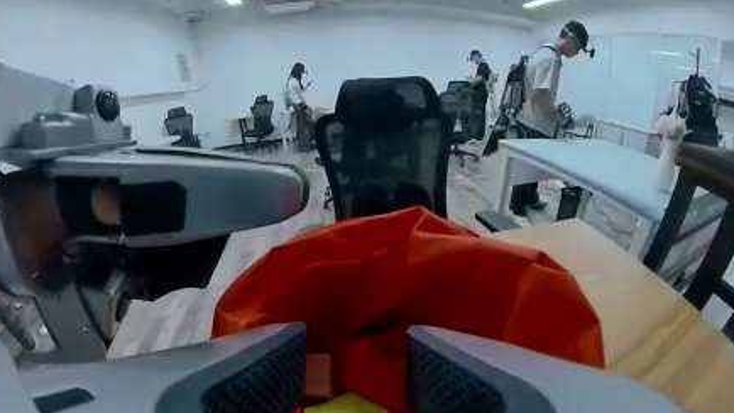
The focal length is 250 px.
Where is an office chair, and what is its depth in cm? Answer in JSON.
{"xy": [388, 144], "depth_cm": 88.5}
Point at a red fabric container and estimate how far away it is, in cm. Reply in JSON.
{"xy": [496, 290], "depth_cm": 13.1}
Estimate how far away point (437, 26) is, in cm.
471.0
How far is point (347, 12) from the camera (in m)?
4.61
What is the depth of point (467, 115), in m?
3.29
